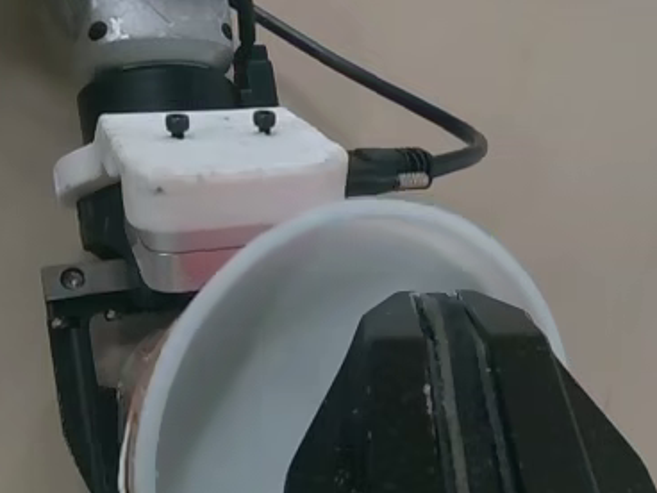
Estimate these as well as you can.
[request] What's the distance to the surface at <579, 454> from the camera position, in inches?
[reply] 2.4in
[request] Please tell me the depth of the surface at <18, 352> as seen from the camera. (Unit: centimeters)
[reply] 21.7cm
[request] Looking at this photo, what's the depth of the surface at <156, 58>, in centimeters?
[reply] 20.9cm
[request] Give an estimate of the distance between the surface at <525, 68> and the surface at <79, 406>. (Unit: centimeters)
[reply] 25.6cm
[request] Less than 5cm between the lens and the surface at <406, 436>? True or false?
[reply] false
